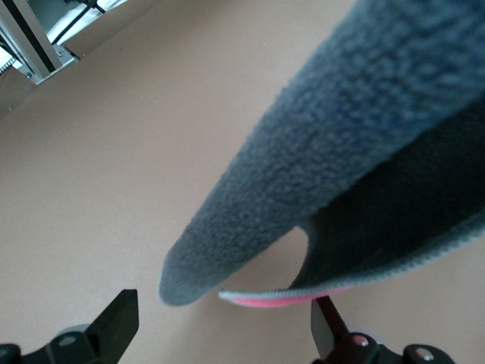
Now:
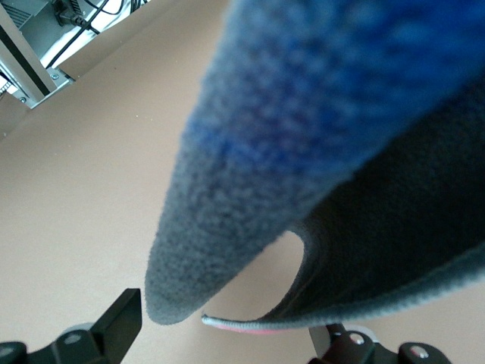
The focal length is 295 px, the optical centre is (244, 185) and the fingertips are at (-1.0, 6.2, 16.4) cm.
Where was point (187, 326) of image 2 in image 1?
[195, 306]
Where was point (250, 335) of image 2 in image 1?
[258, 310]
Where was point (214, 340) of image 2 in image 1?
[212, 322]
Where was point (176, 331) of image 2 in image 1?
[179, 313]
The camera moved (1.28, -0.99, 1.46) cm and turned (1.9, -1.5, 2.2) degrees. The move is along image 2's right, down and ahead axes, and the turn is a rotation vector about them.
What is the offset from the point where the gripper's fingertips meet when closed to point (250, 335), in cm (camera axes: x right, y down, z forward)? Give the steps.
Match in image 1: (258, 310)
Lens distortion: too large to triangulate
Depth by eye ≈ 37.7 cm
Right of the camera ≈ 0.7 cm
Down from the camera ≈ 19.4 cm
Offset = (right, down, depth) - fingertips = (0.7, 19.4, 37.7) - (-1.0, 6.2, 16.4) = (1.7, 13.2, 21.3) cm
Would the fingertips close on that exact spot? no
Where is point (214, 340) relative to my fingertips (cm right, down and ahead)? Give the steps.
Match in image 1: (212, 322)
Lens distortion: small
With the camera's turn undone = (212, 322) rotated by (-1.9, 1.5, -2.2) degrees = (225, 335)
Parallax in x = 225 - 214 = 11 px
Pixels from centre = 225 - 244 = -19 px
Depth = (focal length * move right - pixels from centre * move ahead) / parallax = (295 * 1.28 - (-19) * 1.46) / 11 = (377.6 - (-27.74)) / 11 = 405.34 / 11 = 36.8 cm
Right of the camera ≈ -3.9 cm
Down from the camera ≈ 19.5 cm
Offset = (right, down, depth) - fingertips = (-3.9, 19.5, 36.8) - (-1.0, 6.2, 16.4) = (-2.9, 13.3, 20.4) cm
Would the fingertips close on that exact spot? no
